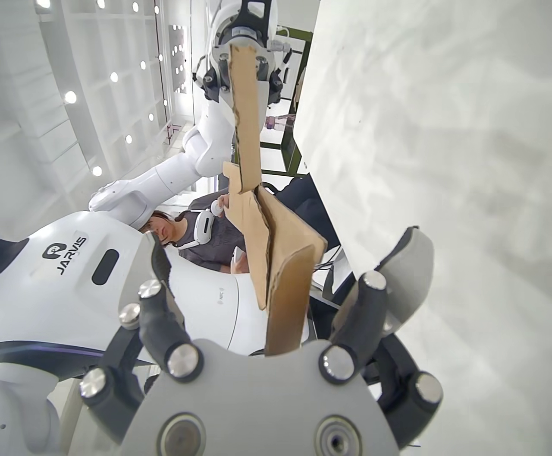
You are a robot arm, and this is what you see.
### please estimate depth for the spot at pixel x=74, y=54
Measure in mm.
Approximately 3533 mm.

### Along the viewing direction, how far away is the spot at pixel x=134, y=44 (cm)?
Approximately 491.3 cm.

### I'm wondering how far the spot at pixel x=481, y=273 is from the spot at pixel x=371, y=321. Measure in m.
Approximately 0.147 m.

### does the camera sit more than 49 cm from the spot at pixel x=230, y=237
Yes.

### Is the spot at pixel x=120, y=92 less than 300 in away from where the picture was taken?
Yes.

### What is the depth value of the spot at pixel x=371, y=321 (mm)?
Approximately 65 mm.

